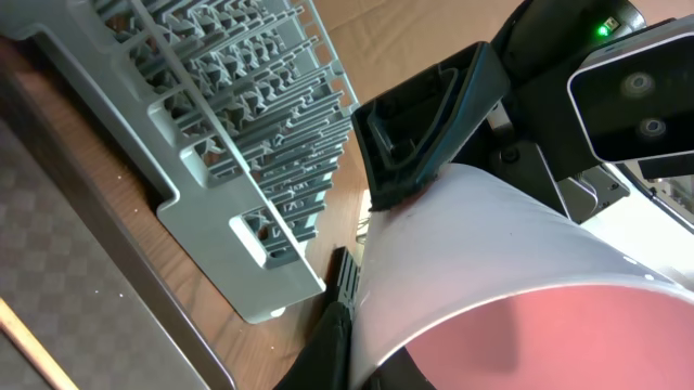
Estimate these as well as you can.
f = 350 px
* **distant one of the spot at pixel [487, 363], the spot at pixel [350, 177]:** the spot at pixel [350, 177]
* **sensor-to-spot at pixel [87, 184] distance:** 25cm
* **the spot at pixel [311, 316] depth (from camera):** 50cm
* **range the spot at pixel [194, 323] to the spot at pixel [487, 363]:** 26cm
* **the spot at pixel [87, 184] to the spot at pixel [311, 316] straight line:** 34cm
